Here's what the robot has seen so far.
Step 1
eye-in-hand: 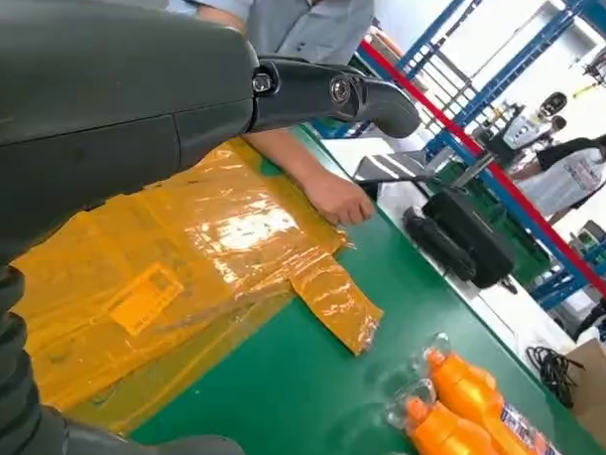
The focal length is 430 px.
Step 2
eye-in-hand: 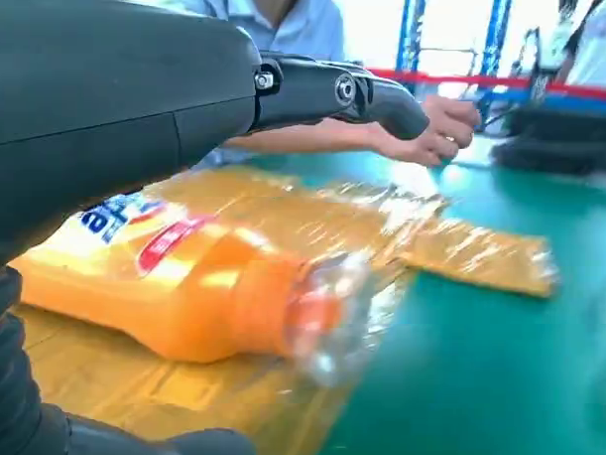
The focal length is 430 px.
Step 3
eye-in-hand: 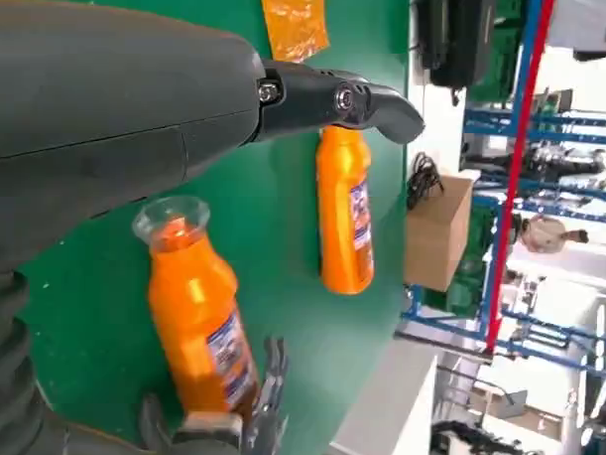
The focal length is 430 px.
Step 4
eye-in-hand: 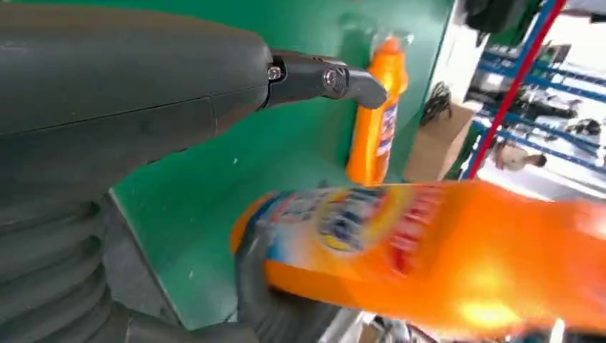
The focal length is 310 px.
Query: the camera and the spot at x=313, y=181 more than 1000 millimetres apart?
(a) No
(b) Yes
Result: (a) No
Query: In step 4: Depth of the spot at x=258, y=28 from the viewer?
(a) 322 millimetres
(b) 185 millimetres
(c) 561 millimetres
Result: (a) 322 millimetres
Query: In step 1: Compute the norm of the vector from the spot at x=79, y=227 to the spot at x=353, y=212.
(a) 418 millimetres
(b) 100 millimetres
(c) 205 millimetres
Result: (a) 418 millimetres
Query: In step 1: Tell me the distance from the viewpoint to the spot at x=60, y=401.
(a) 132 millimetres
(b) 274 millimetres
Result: (b) 274 millimetres
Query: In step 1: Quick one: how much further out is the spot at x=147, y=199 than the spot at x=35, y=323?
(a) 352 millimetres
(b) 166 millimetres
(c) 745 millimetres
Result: (b) 166 millimetres
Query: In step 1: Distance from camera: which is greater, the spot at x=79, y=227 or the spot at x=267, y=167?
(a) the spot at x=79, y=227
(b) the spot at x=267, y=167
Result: (b) the spot at x=267, y=167
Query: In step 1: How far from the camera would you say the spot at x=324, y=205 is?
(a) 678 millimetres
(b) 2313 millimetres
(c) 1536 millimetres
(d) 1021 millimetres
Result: (a) 678 millimetres
